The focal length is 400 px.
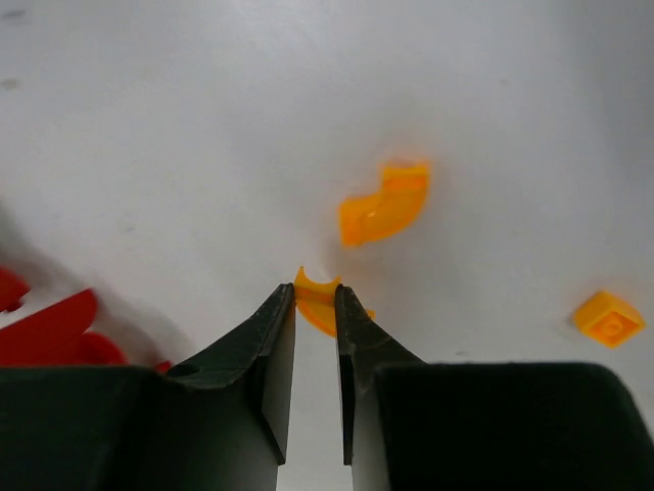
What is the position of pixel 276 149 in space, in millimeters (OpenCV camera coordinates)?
(-20, -37, 148)

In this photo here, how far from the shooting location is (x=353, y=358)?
0.266 feet

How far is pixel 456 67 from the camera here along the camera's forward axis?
122 mm

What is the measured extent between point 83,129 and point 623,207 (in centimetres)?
20.3

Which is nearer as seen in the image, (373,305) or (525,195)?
(525,195)

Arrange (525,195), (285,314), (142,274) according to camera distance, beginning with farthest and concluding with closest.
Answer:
(142,274) → (525,195) → (285,314)

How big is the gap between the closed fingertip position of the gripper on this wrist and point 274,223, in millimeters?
36

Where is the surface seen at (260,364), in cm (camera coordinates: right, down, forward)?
(-1.4, 2.2, 7.9)

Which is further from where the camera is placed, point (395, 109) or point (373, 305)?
point (373, 305)

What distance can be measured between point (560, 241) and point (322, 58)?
0.11 metres

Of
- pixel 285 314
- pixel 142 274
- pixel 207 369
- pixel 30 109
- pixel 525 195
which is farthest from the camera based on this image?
pixel 142 274

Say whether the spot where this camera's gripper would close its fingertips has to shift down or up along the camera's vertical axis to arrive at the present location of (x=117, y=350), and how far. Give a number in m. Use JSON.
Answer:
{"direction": "down", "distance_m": 0.032}

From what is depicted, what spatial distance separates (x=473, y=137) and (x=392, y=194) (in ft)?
0.11

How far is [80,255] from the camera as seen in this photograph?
19.9cm

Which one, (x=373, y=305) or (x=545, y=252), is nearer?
(x=545, y=252)

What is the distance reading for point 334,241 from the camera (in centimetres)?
16.5

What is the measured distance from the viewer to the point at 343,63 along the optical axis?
0.418 ft

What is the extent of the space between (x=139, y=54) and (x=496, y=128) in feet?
0.41

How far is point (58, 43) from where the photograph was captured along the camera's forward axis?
0.466 feet

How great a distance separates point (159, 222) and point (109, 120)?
4.6cm

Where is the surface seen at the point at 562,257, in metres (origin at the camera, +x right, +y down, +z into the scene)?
(0.087, 0.002, 0.149)

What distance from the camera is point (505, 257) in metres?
0.15

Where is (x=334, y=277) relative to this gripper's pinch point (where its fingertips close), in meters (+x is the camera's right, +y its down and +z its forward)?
(0.008, -0.005, 0.026)

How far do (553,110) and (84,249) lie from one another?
20.9 centimetres

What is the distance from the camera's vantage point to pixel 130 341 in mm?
230

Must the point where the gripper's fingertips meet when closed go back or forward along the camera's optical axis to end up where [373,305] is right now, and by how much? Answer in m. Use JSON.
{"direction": "forward", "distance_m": 0.030}

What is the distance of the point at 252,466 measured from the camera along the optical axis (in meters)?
0.06
